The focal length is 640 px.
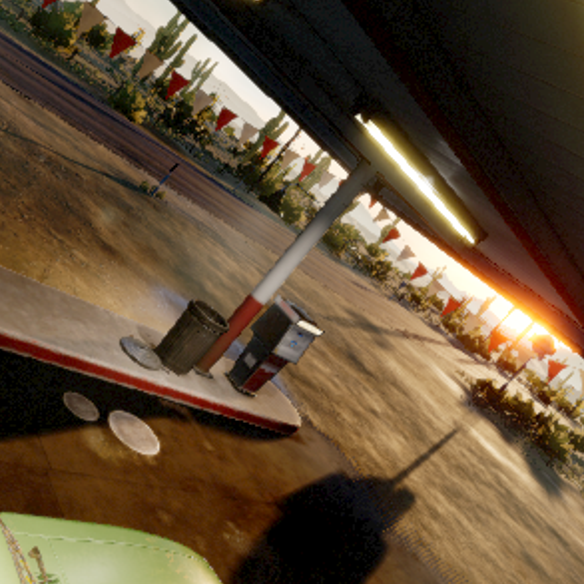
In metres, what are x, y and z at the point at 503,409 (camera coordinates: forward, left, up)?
(34.30, -11.37, -6.27)

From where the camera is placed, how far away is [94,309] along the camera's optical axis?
28.2ft

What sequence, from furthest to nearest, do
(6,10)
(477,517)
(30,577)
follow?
(6,10) > (477,517) > (30,577)

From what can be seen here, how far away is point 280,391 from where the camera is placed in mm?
11471

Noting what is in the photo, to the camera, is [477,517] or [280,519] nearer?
[280,519]

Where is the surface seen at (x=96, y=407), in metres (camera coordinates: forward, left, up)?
(6.98, 2.11, -1.24)

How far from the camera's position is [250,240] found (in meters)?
23.2

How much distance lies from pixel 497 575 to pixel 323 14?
11.2 m

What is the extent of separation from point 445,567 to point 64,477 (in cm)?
737

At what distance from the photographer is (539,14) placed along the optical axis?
7.69 feet

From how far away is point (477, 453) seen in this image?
20191 mm

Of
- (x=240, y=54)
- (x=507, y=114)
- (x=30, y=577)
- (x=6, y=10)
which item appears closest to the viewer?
(x=30, y=577)

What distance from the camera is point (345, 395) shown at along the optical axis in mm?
15269

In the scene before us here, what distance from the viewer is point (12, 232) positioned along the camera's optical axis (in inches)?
364

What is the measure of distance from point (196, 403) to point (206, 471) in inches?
55.8

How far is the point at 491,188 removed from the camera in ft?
14.8

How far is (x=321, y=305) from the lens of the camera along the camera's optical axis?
22.4 meters

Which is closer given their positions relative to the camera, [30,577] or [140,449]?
[30,577]

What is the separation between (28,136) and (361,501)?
32.5ft

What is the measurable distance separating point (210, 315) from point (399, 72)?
5984 mm

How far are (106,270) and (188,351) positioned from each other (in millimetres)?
2913

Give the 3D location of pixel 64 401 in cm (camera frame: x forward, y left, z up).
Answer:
(663, 233, -112)

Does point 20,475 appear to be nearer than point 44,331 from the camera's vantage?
Yes
